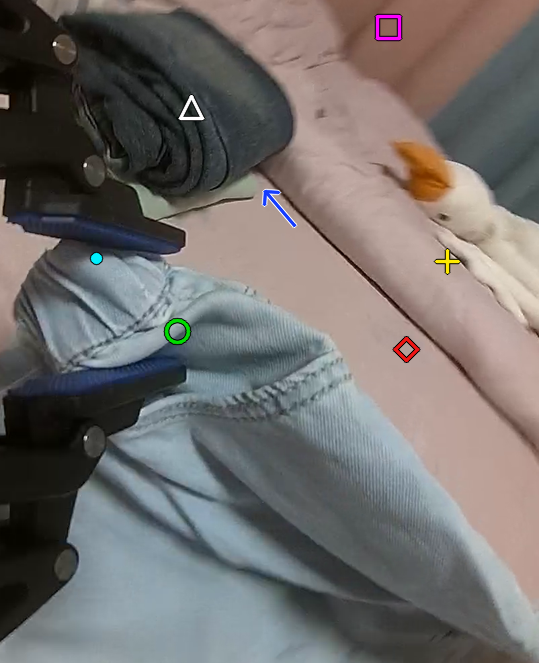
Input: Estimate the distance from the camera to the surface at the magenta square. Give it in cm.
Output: 89.9cm.
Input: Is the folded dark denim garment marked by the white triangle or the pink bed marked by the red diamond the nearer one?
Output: The folded dark denim garment.
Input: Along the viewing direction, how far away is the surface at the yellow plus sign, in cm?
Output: 48.3cm.
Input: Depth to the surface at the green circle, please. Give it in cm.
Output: 10.2cm.
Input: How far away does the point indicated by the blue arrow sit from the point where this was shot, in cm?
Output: 45.4cm.
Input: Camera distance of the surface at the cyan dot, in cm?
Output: 9.4cm.
